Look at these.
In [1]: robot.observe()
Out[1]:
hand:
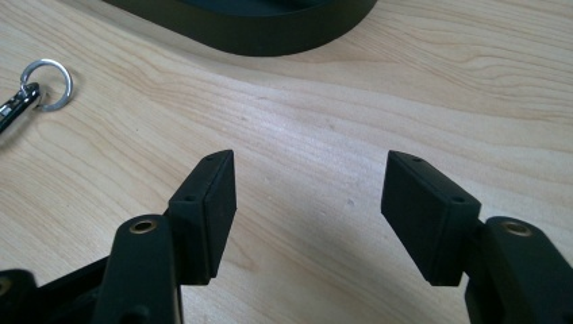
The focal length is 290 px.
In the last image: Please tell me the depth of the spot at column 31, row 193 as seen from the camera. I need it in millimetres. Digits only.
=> 153
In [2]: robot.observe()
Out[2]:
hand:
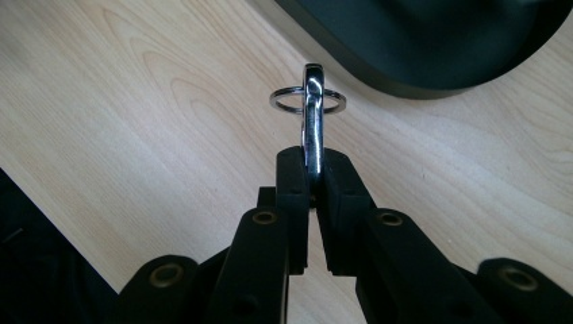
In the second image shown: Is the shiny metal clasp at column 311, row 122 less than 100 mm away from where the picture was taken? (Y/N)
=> Y
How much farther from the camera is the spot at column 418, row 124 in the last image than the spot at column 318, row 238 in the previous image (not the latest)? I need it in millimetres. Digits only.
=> 66
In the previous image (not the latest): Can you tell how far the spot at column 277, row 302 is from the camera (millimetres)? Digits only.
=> 126
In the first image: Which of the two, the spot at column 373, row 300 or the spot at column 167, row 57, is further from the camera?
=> spot at column 167, row 57
